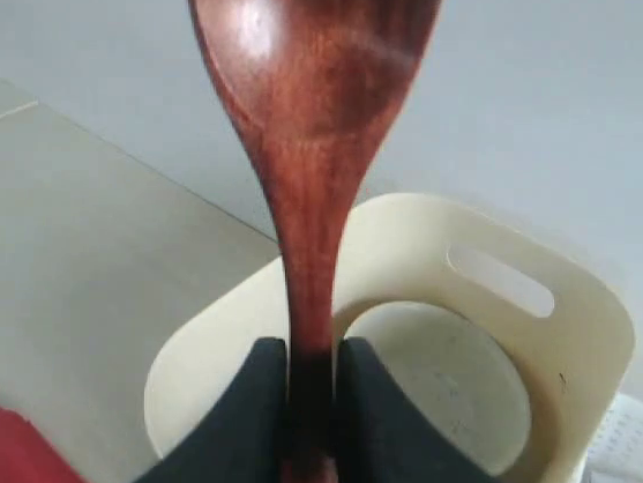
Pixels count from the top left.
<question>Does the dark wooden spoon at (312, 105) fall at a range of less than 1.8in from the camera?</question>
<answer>No.</answer>
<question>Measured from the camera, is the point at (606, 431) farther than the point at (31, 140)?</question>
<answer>No.</answer>
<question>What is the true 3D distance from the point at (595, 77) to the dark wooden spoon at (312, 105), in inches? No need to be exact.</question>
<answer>11</answer>
